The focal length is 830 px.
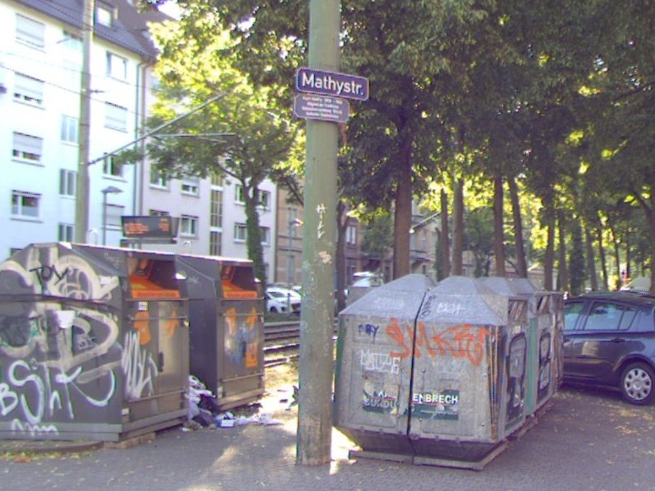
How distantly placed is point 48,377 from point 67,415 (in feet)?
1.26

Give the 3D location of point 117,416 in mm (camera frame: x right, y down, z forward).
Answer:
(-1896, 1517, 8028)

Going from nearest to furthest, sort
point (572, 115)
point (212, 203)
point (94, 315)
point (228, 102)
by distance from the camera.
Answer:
point (94, 315), point (572, 115), point (228, 102), point (212, 203)

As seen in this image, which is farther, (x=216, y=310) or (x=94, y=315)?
(x=216, y=310)

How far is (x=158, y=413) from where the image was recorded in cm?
870

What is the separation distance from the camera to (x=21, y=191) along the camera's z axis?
150 feet

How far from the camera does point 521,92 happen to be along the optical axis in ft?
41.0

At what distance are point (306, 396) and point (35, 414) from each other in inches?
109

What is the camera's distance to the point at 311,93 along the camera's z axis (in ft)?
23.6

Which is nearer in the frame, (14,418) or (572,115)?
(14,418)

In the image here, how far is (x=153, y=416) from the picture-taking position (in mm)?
8616

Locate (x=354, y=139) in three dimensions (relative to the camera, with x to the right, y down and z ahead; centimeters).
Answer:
(48, -170, 1409)

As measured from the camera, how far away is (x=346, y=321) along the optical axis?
7326mm

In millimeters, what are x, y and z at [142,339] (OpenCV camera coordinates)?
(-1780, 893, 8547)

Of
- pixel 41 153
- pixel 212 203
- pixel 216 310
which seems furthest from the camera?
pixel 212 203

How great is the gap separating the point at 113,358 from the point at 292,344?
1.87m

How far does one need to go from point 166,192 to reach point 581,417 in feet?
156

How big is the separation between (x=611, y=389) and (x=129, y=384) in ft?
23.7

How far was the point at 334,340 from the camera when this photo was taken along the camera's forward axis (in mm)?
7393

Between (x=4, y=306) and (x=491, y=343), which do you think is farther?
(x=4, y=306)

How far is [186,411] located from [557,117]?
54.2ft

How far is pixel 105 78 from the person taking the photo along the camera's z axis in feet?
164

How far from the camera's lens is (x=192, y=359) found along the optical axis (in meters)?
10.00
